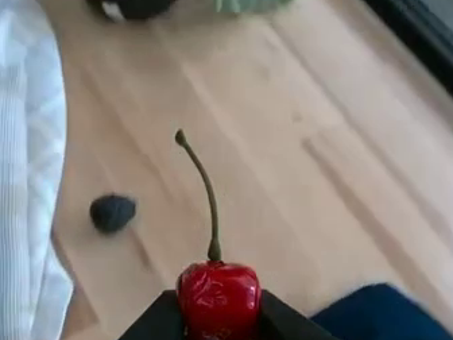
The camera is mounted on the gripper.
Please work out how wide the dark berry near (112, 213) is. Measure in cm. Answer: 2.7cm.
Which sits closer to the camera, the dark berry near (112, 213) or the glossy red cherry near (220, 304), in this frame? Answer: The glossy red cherry.
